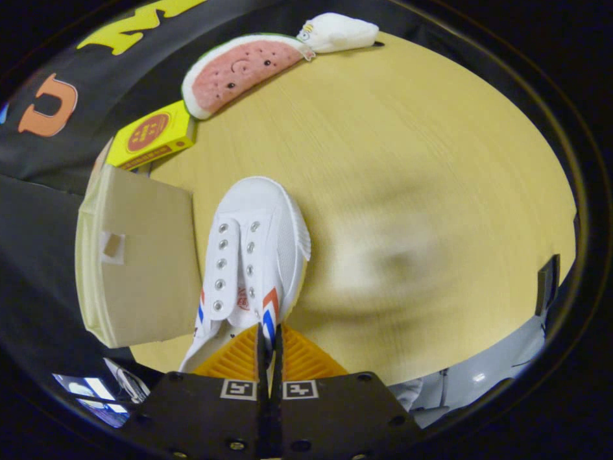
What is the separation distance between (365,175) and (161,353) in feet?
1.435

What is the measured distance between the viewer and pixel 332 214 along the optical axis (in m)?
0.194

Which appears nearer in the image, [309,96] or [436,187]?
[436,187]

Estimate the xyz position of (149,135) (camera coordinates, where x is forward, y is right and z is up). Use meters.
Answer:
(0.269, -0.284, 0.210)

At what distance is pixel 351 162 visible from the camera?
19.6 cm

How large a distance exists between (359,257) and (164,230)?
22.6 centimetres

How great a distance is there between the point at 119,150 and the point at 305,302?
18.41 inches

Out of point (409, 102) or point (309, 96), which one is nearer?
point (409, 102)

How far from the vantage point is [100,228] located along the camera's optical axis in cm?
13.7

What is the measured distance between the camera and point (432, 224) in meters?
0.161

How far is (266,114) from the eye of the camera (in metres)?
0.242

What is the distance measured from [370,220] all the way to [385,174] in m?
0.055

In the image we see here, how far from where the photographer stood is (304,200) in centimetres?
20.5

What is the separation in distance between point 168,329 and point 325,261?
0.199 meters

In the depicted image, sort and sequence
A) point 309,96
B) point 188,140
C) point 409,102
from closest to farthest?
1. point 409,102
2. point 309,96
3. point 188,140

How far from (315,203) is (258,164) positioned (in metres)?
0.091

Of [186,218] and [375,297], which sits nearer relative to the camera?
[375,297]

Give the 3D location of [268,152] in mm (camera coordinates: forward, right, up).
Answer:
(228, -42, 106)

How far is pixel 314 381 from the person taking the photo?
64 millimetres

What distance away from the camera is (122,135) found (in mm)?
274

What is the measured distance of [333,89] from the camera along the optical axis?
0.217 metres

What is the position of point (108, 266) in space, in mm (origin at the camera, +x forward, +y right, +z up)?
(135, -198, -43)

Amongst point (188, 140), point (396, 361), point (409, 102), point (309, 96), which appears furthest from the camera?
point (188, 140)
